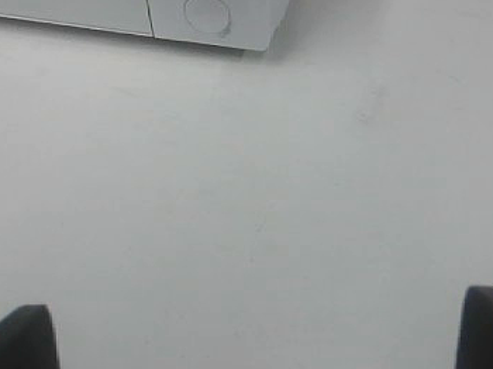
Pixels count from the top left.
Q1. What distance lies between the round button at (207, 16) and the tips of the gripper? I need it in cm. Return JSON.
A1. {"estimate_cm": 42.4}

